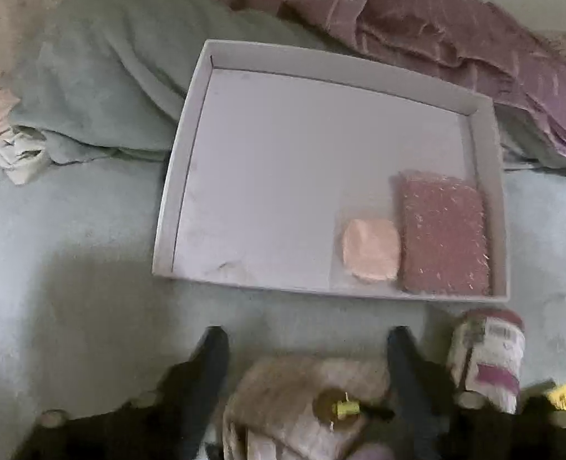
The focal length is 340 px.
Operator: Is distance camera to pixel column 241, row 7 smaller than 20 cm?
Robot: No.
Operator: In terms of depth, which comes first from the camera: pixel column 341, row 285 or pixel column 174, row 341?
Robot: Pixel column 174, row 341.
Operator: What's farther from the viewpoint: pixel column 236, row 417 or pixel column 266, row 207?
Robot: Pixel column 266, row 207.
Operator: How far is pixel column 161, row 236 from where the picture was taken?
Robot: About 21.8 cm.
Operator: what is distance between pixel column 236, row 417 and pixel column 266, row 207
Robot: About 15.6 cm.
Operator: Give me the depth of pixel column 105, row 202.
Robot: About 27.7 cm.
